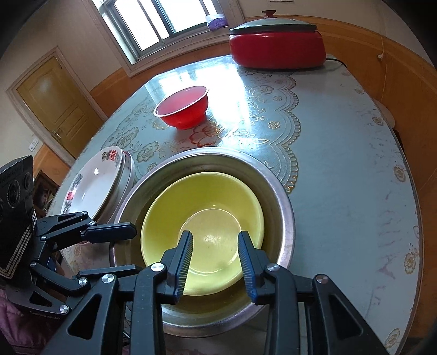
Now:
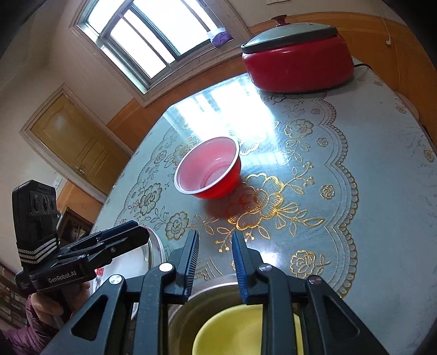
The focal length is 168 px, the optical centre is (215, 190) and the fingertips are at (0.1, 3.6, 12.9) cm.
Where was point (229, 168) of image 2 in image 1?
[198, 99]
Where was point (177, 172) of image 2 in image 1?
[156, 108]
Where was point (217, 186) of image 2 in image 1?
[186, 113]
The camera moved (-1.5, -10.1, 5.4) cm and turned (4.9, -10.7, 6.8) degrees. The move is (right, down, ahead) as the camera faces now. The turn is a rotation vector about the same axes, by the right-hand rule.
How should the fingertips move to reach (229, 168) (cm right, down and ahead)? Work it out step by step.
Match in image 1: (198, 99)
Lens distortion: too large to triangulate
Depth by eye ≈ 21.6 cm
Right of the camera = (x − centre x) × depth / focal length = (229 − 215) × 21.6 / 168 = 1.8 cm
Down from the camera = (y − centre y) × depth / focal length = (168 − 190) × 21.6 / 168 = -2.8 cm
Offset = (right, down, depth) − fingertips = (1.8, -2.8, 21.6) − (0.1, 3.6, 12.9) = (1.7, -6.4, 8.7) cm
Between the fingers? no
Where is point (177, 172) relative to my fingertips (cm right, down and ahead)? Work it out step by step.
Match in image 1: (156, 108)
Lens distortion: too large to triangulate
Depth by eye ≈ 27.8 cm
Right of the camera ≈ -6.4 cm
Down from the camera ≈ -3.1 cm
Offset = (right, down, depth) − fingertips = (-6.4, -3.1, 27.8) − (0.1, 3.6, 12.9) = (-6.5, -6.7, 14.9) cm
Between the fingers? no
